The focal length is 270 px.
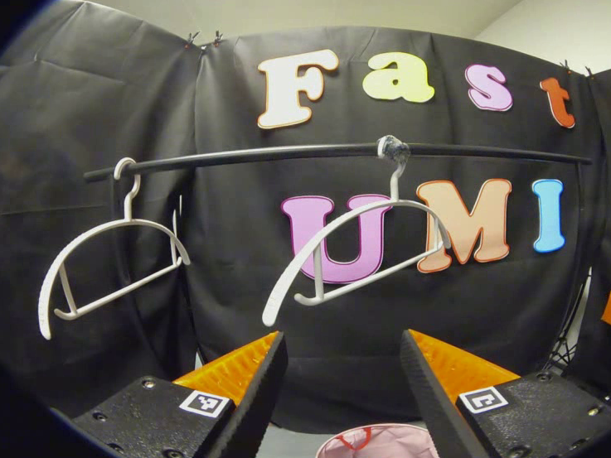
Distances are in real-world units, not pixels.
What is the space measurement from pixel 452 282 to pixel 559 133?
2.487 ft

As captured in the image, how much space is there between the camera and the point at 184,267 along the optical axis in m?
0.762

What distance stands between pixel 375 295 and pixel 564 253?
667mm

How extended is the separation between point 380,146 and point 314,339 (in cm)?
69.2

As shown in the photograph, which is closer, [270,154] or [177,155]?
[270,154]

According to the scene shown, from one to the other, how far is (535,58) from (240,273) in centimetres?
152.0

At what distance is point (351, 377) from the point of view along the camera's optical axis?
2.492 feet

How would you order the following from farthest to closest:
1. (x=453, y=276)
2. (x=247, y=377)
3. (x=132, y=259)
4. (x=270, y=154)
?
(x=453, y=276), (x=132, y=259), (x=270, y=154), (x=247, y=377)

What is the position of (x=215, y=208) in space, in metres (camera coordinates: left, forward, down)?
(0.273, 0.760, -0.067)

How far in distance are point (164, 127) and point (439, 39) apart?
103.7 cm

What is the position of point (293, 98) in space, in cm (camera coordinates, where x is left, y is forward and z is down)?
(5.0, 75.5, -47.0)

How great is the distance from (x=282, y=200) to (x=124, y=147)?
1.580 feet

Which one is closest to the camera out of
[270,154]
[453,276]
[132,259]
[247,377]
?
[247,377]

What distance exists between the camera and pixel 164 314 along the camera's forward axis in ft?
2.097

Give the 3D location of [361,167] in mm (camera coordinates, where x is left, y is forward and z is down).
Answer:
(-155, 705, -194)

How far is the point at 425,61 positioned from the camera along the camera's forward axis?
670mm

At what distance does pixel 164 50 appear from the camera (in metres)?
0.612

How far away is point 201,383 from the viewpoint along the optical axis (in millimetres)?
91

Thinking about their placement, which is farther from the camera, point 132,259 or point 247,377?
point 132,259

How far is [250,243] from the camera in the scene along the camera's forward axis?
2.508 feet

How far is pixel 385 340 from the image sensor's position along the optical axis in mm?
728

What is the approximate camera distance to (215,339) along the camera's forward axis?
77.9 centimetres

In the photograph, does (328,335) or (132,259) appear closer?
(132,259)
